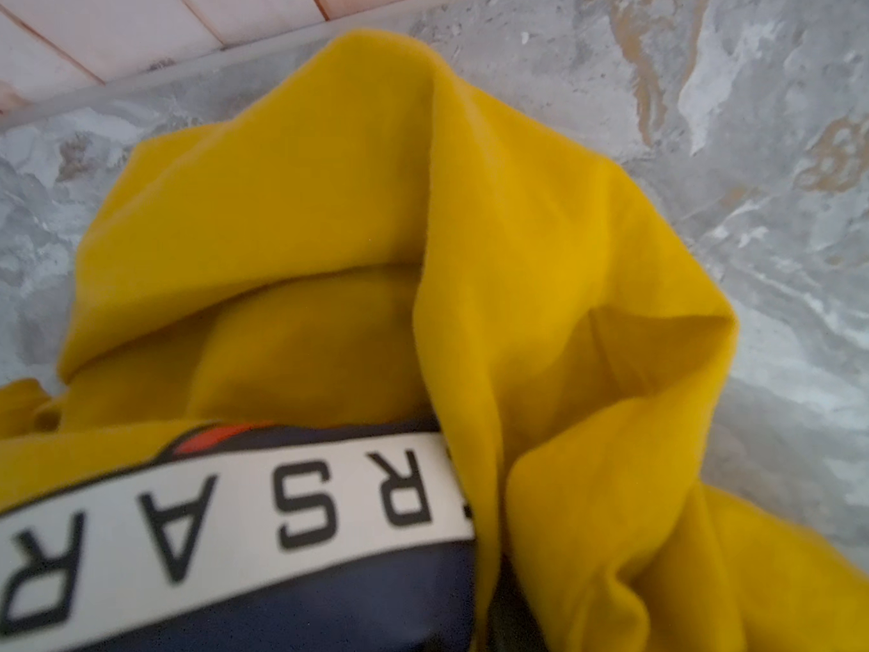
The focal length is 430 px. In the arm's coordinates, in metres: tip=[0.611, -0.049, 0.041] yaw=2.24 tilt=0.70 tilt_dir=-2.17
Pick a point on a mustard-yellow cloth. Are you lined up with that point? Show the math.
Mustard-yellow cloth: pixel (368, 253)
Spot straight below the gripper: (470, 544)
Gap right in the image ≈ -0.013 m
Gap up in the image ≈ 0.064 m
Image right, in the arm's axes = (cos(yaw), sin(yaw)) = (cos(2.24), sin(2.24)) = (-0.620, 0.784)
Image up, in the arm's axes = (-sin(yaw), cos(yaw)) = (-0.784, -0.620)
Move = gap right · image right + gap up · image up = -0.013 · (-0.620, 0.784) + 0.064 · (-0.784, -0.620) = (-0.042, -0.050) m
New position = tip + move = (0.611, -0.049) + (-0.042, -0.050) = (0.569, -0.099) m
Distance to move = √((-0.042)² + (-0.050)²) = 0.065 m
Lined up (within 0.02 m)? 0.065 ≥ 0.02, so no
